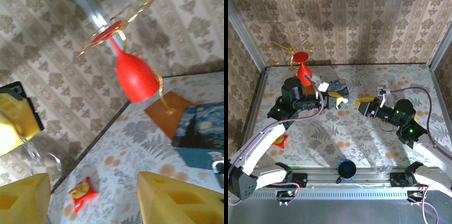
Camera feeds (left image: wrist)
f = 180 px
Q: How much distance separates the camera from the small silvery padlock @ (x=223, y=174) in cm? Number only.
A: 32.8
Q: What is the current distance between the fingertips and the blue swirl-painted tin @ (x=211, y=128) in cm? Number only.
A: 35.7
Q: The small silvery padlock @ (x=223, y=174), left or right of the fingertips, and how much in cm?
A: right 24.1
